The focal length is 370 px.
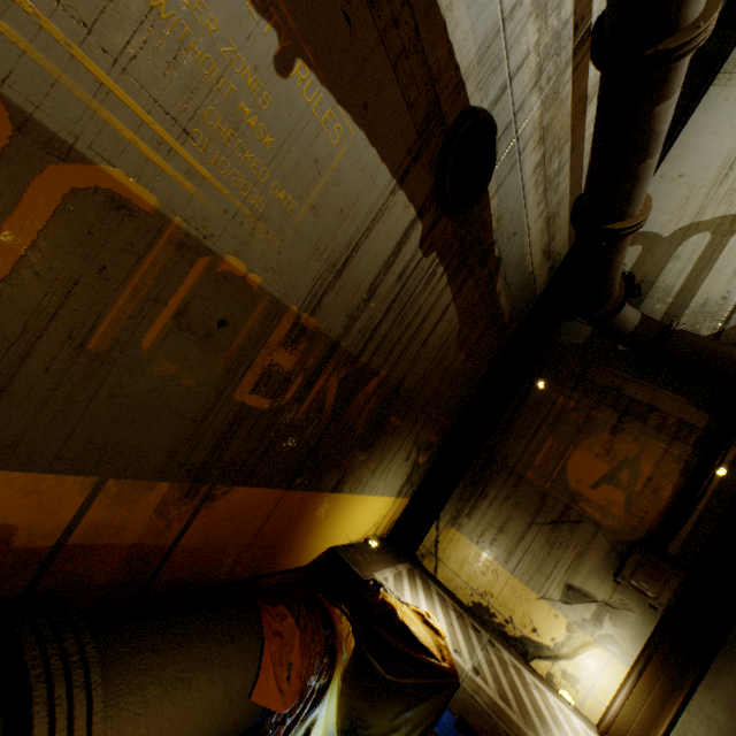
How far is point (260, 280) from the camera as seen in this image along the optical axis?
7.33ft

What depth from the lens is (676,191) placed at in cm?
618

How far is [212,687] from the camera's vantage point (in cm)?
175

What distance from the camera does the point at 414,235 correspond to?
312cm

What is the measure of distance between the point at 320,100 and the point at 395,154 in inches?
28.3

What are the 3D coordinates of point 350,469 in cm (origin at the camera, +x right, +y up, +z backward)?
(-20, -116, -420)

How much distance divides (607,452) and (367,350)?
4332 mm

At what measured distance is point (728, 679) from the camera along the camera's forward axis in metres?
4.23

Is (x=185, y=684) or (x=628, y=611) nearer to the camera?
(x=185, y=684)

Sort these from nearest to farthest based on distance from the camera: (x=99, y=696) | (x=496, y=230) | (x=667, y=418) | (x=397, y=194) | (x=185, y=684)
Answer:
(x=99, y=696) < (x=185, y=684) < (x=397, y=194) < (x=496, y=230) < (x=667, y=418)

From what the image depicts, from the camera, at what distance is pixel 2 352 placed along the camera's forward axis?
1511 millimetres

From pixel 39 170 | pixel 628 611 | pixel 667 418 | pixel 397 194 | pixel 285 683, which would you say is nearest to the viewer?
pixel 39 170

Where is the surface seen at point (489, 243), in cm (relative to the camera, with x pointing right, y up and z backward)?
(138, 142, -418)

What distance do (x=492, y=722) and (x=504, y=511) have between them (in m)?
2.76

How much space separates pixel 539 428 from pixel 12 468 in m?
6.14

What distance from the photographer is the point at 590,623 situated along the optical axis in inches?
193

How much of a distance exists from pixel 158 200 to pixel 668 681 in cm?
695

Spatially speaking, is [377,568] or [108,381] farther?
[377,568]

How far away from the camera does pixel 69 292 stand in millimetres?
1582

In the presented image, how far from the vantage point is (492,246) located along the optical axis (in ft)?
14.0

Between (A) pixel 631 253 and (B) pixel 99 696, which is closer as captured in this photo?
(B) pixel 99 696

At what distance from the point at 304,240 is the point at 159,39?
1.10 metres

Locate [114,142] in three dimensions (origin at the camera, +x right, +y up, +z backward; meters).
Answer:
(-1.01, 0.90, -1.47)
